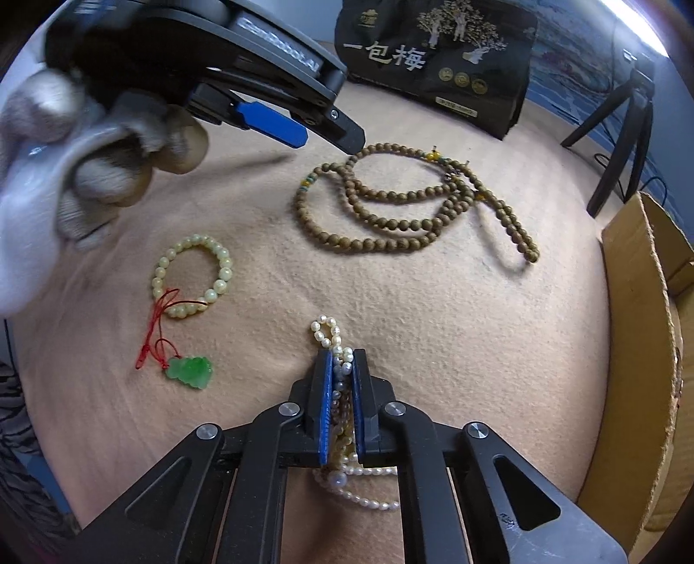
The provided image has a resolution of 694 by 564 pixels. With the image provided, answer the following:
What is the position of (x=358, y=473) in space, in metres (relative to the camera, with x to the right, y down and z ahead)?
(0.007, 0.079, 0.094)

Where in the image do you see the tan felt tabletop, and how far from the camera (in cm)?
(434, 304), 12.9 cm

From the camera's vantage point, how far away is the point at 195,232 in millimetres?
161

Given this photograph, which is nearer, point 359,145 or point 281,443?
point 281,443

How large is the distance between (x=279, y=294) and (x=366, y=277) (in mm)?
46

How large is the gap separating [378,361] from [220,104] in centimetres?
17.4

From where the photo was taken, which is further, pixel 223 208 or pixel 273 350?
pixel 223 208

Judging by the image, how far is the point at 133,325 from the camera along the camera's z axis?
0.13m

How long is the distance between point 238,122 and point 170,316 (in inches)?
5.06

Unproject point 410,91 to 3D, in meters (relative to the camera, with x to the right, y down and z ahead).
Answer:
(0.075, -0.217, 0.229)

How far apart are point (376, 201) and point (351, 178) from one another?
0.084ft

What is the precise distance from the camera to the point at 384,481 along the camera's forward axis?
93 mm

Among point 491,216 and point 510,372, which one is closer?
point 510,372

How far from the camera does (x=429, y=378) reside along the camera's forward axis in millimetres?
112

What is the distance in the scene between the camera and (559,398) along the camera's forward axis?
9.9cm

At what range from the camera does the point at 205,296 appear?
13.4 cm

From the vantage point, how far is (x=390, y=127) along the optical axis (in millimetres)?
204

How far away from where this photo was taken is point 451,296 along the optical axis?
130mm
